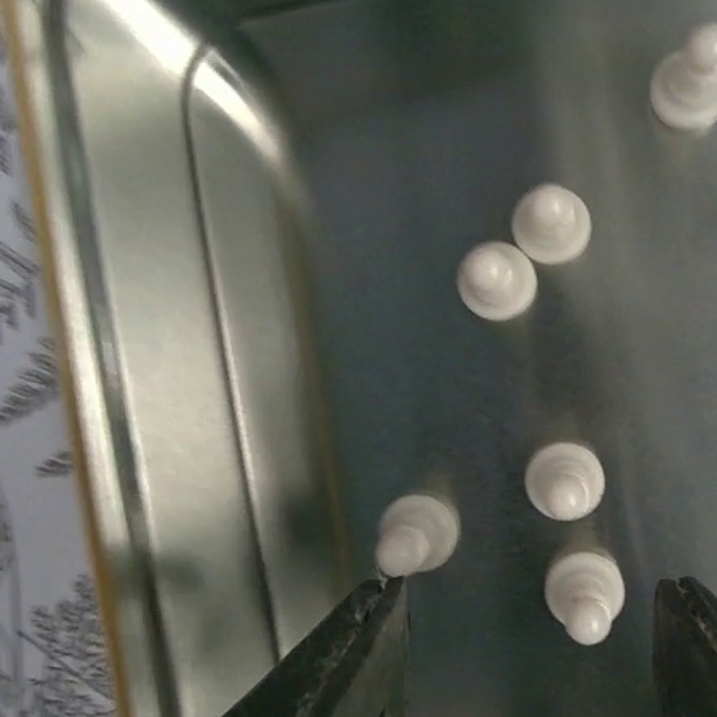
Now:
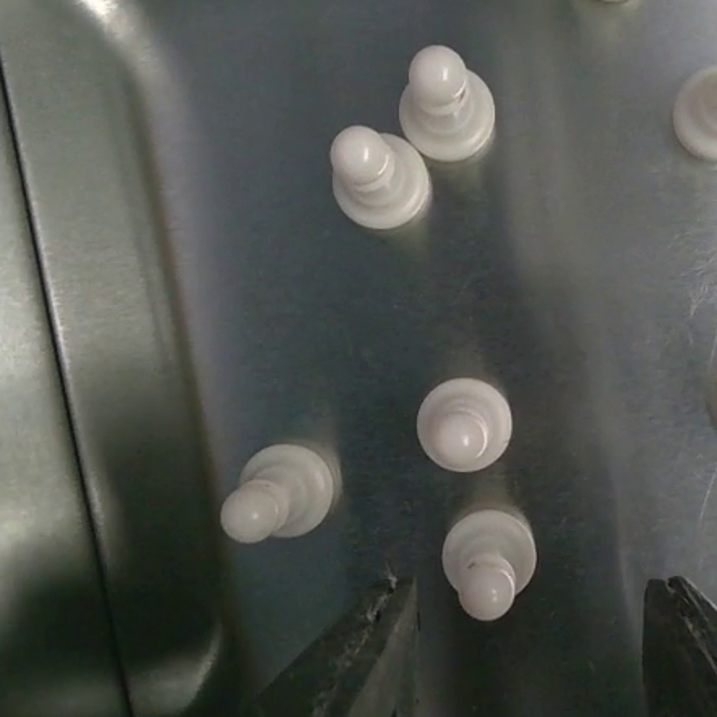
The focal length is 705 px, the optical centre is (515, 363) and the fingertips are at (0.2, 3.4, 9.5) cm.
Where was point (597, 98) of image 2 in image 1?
[674, 209]
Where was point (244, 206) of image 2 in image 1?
[382, 299]
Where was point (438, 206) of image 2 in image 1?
[541, 299]
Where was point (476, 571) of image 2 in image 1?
[578, 604]
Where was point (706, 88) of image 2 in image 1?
out of view
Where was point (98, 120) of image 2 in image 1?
[263, 231]
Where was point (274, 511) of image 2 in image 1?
[418, 551]
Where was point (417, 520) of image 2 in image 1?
[523, 558]
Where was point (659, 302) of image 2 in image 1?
out of view
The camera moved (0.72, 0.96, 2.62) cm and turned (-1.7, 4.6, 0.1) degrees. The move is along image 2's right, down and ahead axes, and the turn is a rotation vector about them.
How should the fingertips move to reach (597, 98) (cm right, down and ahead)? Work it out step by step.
In image 1: (674, 209)
Lens distortion: small
With the camera's turn undone = (674, 209) rotated by (1.7, -4.6, -0.1) degrees = (616, 189)
Parallax in y = 189 - 98 = 91 px
Pixels from centre = 189 - 363 = -174 px
Depth = (focal length * move down - pixels from centre * move ahead) / parallax = (705 * 0.96 - (-174) * 2.62) / 91 = (676.8 - (-455.88)) / 91 = 1132.68 / 91 = 12.4 cm
Right of the camera = (x - centre x) * depth / focal length = (597 - 515) * 12.4 / 705 = 1.4 cm
Down from the camera = (y - centre y) * depth / focal length = (98 - 363) * 12.4 / 705 = -4.7 cm
From the fingertips = (right, down, depth) - fingertips = (1.4, -4.7, 12.4) - (0.2, 3.4, 9.5) = (1.2, -8.1, 2.9) cm
Between the fingers? no
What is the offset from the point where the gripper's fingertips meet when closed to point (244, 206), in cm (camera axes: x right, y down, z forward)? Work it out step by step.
In image 1: (382, 299)
Lens distortion: small
With the camera's turn undone = (382, 299) rotated by (1.7, -4.6, -0.1) degrees = (322, 277)
Parallax in x = 322 - 244 = 78 px
Pixels from centre = 322 - 515 = -193 px
Depth = (focal length * move right - pixels from centre * move ahead) / parallax = (705 * 0.72 - (-193) * 2.62) / 78 = (507.6 - (-505.66)) / 78 = 1013.26 / 78 = 13.0 cm
Right of the camera = (x - centre x) * depth / focal length = (244 - 515) * 13.0 / 705 = -5.0 cm
Down from the camera = (y - centre y) * depth / focal length = (206 - 363) * 13.0 / 705 = -2.9 cm
From the fingertips = (right, down, depth) - fingertips = (-5.0, -2.9, 13.0) - (0.2, 3.4, 9.5) = (-5.2, -6.3, 3.5) cm
Between the fingers? no
